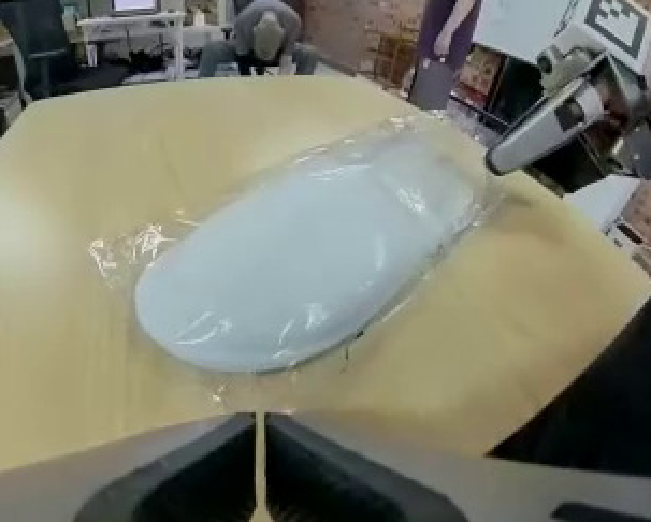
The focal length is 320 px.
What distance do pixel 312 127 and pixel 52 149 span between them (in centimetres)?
29.7

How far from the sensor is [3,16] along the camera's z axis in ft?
3.081

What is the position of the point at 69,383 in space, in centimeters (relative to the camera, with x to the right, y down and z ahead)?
(-11.1, 5.6, 11.1)

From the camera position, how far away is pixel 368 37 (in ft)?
11.725

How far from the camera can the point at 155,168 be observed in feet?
0.837

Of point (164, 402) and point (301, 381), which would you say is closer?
point (164, 402)

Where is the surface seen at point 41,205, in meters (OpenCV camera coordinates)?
(-0.219, -0.045, 0.192)

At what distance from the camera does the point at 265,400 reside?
0.429 ft

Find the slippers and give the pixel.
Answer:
(297, 258)

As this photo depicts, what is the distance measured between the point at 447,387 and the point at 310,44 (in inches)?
222.06

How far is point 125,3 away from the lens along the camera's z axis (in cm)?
177.2

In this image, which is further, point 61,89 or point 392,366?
point 61,89

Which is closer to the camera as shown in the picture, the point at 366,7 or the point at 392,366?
the point at 392,366

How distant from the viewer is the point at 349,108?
453 mm

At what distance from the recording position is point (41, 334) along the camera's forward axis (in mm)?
122

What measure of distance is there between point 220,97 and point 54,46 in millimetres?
1978

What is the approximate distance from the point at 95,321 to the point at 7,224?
13.6cm

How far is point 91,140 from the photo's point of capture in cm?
27.9
